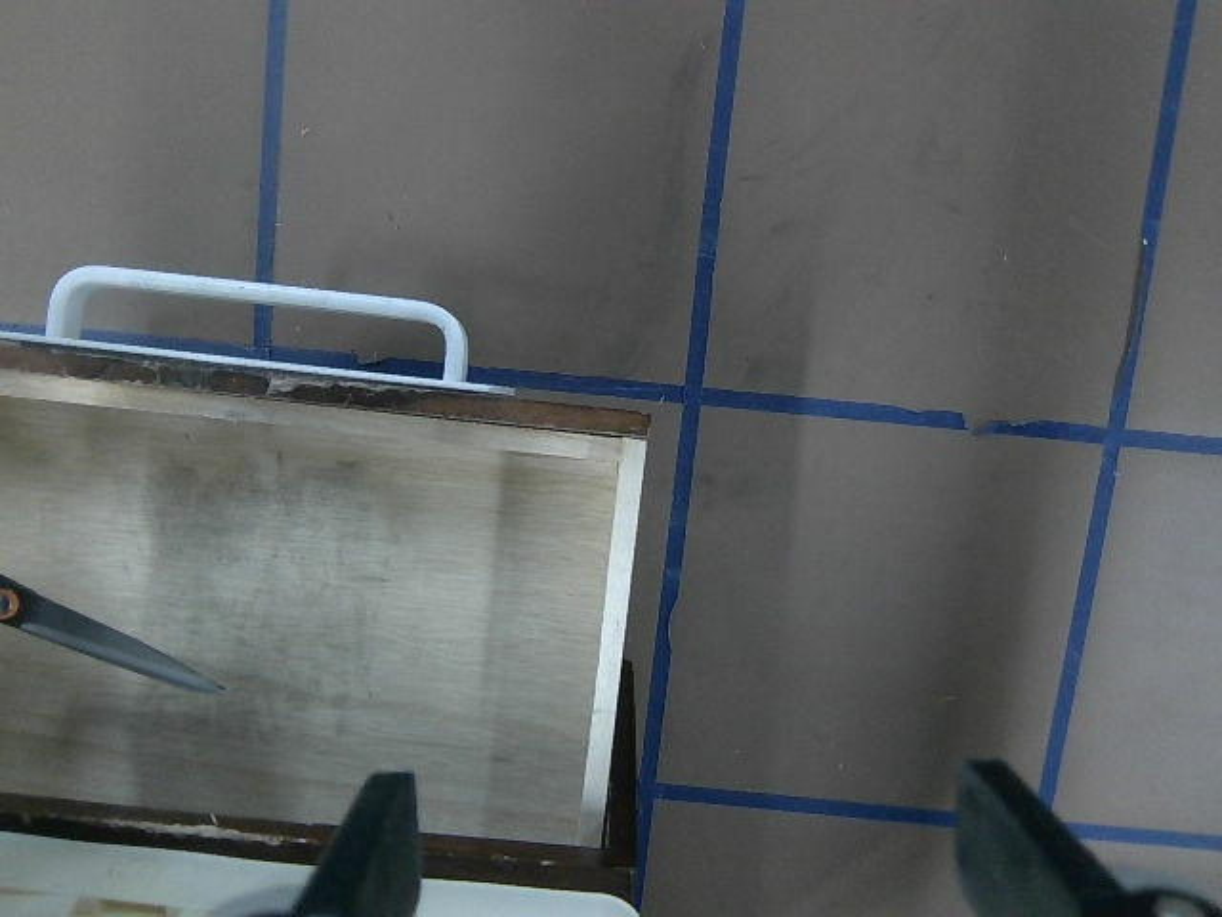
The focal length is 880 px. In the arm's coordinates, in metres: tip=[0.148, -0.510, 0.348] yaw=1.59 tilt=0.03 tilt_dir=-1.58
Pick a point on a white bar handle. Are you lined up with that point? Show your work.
White bar handle: pixel (79, 285)
Spot straight below the gripper: (655, 504)
Gap right in the image ≈ -0.230 m
Gap up in the image ≈ 0.113 m
Image right, in the arm's axes = (cos(yaw), sin(yaw)) = (cos(1.59), sin(1.59)) = (-0.019, 1.000)
Image up, in the arm's axes = (-sin(yaw), cos(yaw)) = (-1.000, -0.019)
Move = gap right * image right + gap up * image up = -0.230 * (-0.019, 1.000) + 0.113 * (-1.000, -0.019) = (-0.109, -0.232) m
New position = tip + move = (0.148, -0.510) + (-0.109, -0.232) = (0.039, -0.742) m
Length of the move = sqrt((-0.109)^2 + (-0.232)^2) = 0.256 m
Lined up (within 0.02 m)? 0.256 >= 0.02, so no
